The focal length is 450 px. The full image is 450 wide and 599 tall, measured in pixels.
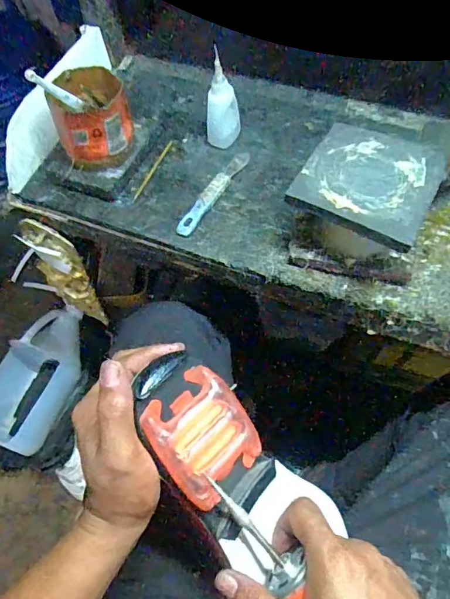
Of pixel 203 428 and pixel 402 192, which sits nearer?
pixel 203 428

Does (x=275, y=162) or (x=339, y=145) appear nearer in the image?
(x=339, y=145)

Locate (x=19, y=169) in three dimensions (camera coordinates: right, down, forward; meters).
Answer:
(-0.235, -0.149, 0.516)

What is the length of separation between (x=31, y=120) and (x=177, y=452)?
0.415 metres

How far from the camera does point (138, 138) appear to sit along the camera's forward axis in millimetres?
532

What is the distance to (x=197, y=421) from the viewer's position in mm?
316

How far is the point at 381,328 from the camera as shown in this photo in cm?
44.7

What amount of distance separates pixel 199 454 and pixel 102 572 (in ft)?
0.326

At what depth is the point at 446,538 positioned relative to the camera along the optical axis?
39.1 cm

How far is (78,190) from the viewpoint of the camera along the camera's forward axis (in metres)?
0.502

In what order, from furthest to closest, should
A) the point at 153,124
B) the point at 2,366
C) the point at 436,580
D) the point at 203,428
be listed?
the point at 2,366 → the point at 153,124 → the point at 436,580 → the point at 203,428

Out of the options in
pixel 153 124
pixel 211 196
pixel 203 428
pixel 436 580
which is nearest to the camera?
pixel 203 428

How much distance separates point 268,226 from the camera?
0.476 metres

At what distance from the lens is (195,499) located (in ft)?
1.005

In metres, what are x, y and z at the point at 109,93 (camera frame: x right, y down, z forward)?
(-0.125, -0.222, 0.487)

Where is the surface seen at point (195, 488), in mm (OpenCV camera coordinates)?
(-20, 129, 308)

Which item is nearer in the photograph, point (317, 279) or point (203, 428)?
point (203, 428)

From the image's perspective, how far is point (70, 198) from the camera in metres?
0.500

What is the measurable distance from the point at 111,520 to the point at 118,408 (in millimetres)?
80

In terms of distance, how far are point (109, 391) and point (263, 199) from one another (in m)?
0.296

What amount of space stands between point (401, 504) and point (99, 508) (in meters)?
0.287

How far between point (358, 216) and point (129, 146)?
0.917 ft

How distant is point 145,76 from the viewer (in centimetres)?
60.8
